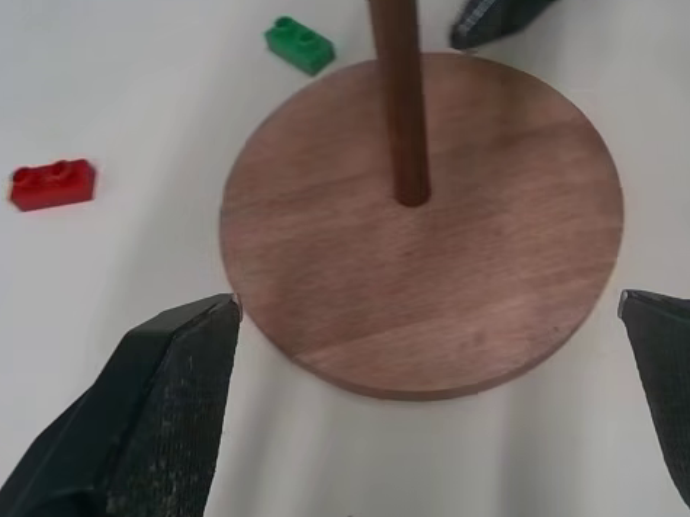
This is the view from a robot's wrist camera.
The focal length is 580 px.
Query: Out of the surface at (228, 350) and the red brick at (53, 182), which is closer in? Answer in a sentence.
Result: Between the surface at (228, 350) and the red brick at (53, 182), the one that comes first in depth is the surface at (228, 350).
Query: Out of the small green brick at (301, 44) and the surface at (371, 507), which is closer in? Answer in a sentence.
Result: Between the small green brick at (301, 44) and the surface at (371, 507), the one that comes first in depth is the surface at (371, 507).
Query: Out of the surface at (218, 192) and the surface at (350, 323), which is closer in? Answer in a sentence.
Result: Between the surface at (218, 192) and the surface at (350, 323), the one that comes first in depth is the surface at (350, 323).
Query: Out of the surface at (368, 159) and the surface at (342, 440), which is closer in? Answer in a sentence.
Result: Between the surface at (368, 159) and the surface at (342, 440), the one that comes first in depth is the surface at (342, 440).
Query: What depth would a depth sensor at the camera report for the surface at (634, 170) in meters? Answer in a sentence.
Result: From the lens, the surface at (634, 170) is about 0.203 m away.
